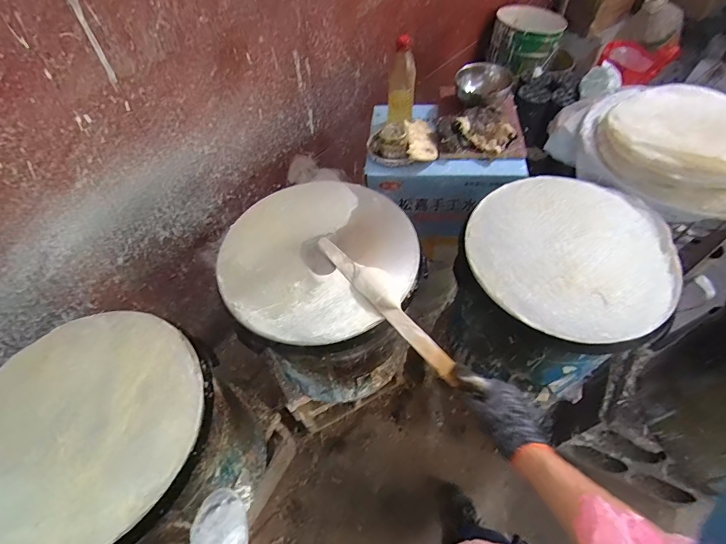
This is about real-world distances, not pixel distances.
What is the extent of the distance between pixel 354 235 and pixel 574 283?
1.366ft

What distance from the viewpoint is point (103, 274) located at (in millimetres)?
1020

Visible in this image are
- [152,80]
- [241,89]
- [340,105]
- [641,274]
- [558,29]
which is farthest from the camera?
[558,29]

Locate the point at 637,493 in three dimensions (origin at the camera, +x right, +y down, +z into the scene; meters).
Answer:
(0.889, 0.720, 1.293)

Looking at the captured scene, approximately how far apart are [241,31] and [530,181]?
76.3cm

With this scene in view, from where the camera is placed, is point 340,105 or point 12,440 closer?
point 12,440

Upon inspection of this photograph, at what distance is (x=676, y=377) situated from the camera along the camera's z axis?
87.1 cm

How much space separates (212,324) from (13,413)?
74.7 centimetres

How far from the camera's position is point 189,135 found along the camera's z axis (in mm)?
992

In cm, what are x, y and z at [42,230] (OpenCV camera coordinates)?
(-67.8, -8.8, 84.5)

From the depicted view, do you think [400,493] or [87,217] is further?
[400,493]

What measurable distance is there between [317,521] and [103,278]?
0.963 m

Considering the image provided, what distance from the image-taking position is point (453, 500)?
123.1 centimetres

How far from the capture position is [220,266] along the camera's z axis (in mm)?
779

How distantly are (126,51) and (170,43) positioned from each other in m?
0.096

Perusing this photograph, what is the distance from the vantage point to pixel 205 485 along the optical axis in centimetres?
68.5

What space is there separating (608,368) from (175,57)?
4.463 feet

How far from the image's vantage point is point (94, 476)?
56.3 cm

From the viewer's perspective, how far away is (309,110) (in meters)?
1.283

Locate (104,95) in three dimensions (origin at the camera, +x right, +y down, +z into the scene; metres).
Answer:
(-0.515, -0.353, 0.797)

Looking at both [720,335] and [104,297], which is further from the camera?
[104,297]

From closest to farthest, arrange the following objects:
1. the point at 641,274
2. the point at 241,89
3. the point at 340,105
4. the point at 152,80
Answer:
the point at 641,274 → the point at 152,80 → the point at 241,89 → the point at 340,105

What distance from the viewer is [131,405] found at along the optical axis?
62.7 centimetres
